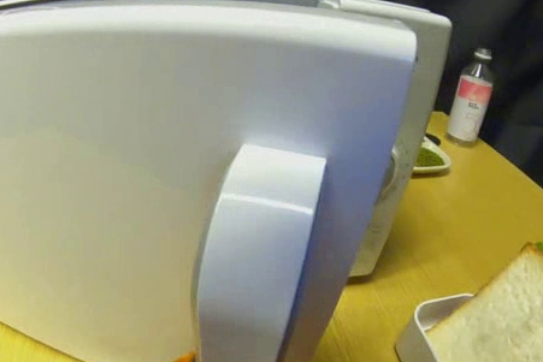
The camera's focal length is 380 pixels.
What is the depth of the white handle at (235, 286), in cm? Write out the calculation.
Real size ≈ 2.0 cm
Edge pixels: (197, 277), (295, 300)
Size in pixels = √((295 - 197)² + (300 - 277)²) = 101 px
Depth = focal length · real size / size in pixels = 380 · 2.0 / 101 = 7.5 cm
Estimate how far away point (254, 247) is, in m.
0.073
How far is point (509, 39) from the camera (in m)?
0.556
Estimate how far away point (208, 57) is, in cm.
7.8
